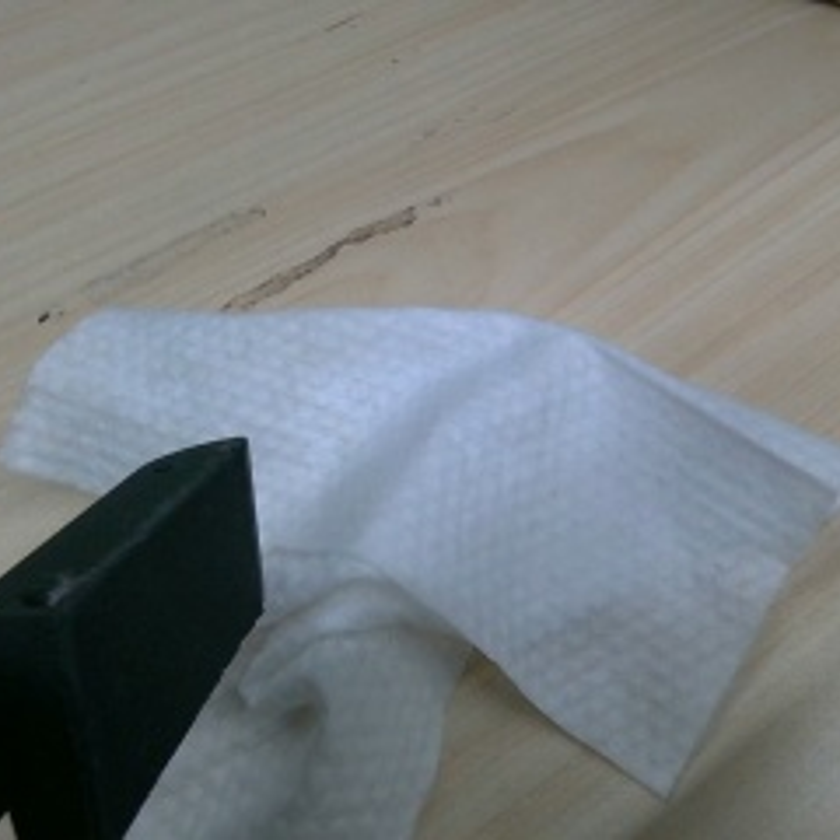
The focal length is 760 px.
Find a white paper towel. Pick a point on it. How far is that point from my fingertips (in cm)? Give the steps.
Where the fingertips would meet: pixel (590, 470), depth ~ 11.4 cm
White paper towel: pixel (533, 505), depth ~ 13.3 cm
Forward = object depth - fingertip depth = 13.3 - 11.4 = 1.9 cm
Right of the fingertips ~ -0.8 cm
Down from the fingertips ~ 0.7 cm
Distance = sqrt(forward**2 + right**2 + down**2) = sqrt(1.9**2 + (-0.8)**2 + 0.7**2) = 2.2 cm
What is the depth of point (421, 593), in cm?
12.1
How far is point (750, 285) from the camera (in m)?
0.17
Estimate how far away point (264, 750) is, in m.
0.12
